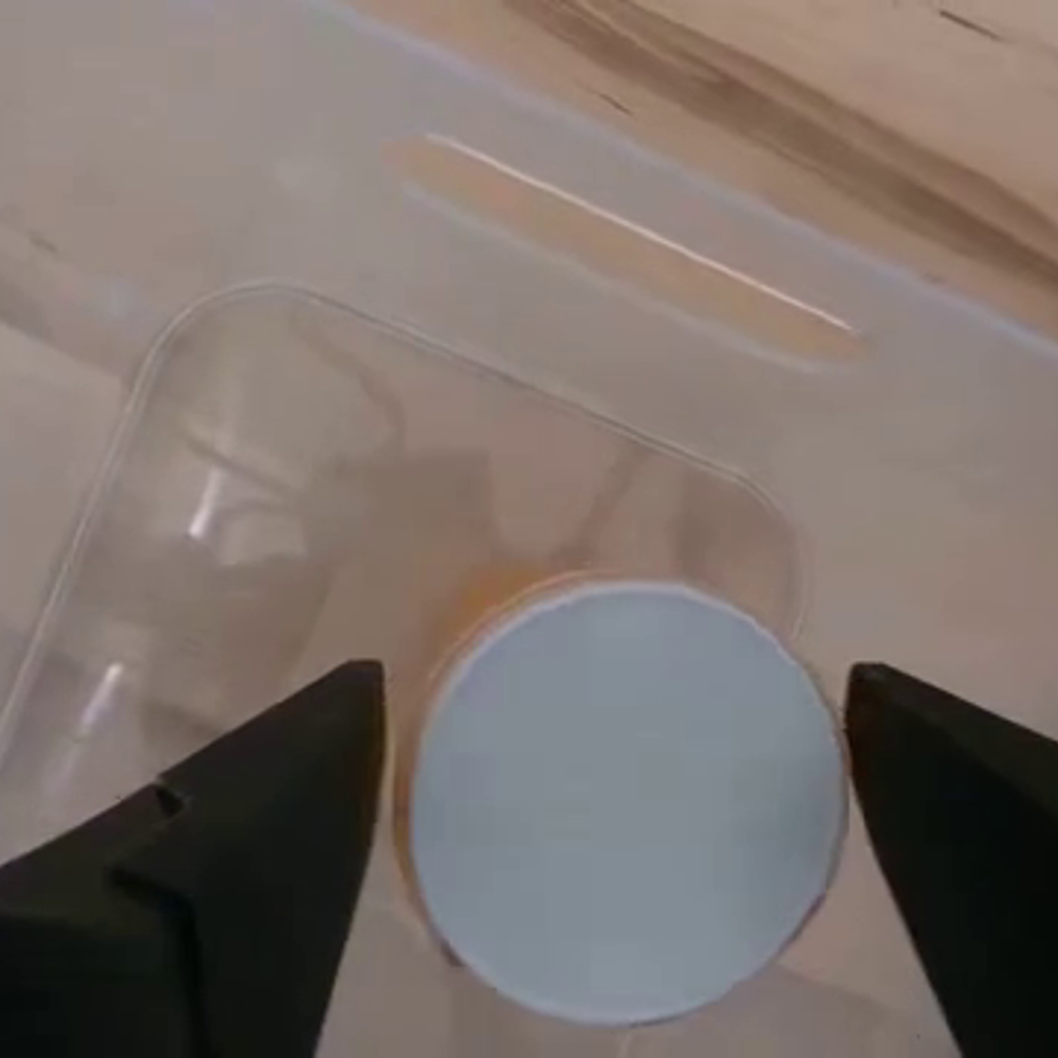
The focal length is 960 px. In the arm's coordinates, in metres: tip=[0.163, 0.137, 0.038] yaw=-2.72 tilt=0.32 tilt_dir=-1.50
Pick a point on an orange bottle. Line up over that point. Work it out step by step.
Orange bottle: at (627, 800)
Where the gripper would land: (624, 697)
Error right in the picture ≈ -0.004 m
Error up in the picture ≈ -0.006 m
Picture right, in the arm's axes = (cos(yaw), sin(yaw)) = (cos(-2.72), sin(-2.72)) = (-0.912, -0.409)
Picture up, in the arm's axes = (-sin(yaw), cos(yaw)) = (0.409, -0.912)
Move = error right × picture right + error up × picture up = -0.004 × (-0.912, -0.409) + (-0.006) × (0.409, -0.912) = (0.001, 0.007) m
Goal = tip + move = (0.163, 0.137) + (0.001, 0.007) = (0.164, 0.144) m
Distance to move = √(0.001² + 0.007²) = 0.007 m
Lined up before moving (within 0.02 m)? 0.007 < 0.02, so yes
